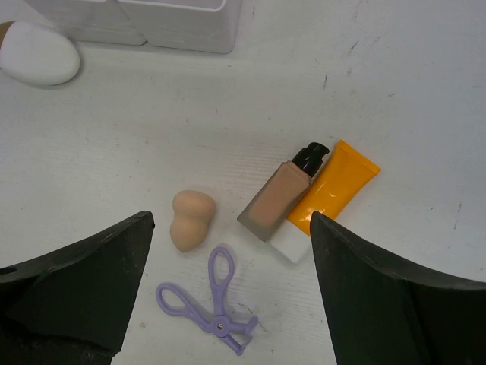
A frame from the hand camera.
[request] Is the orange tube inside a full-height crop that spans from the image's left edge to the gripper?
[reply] no
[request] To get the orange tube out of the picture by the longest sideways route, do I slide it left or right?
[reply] left
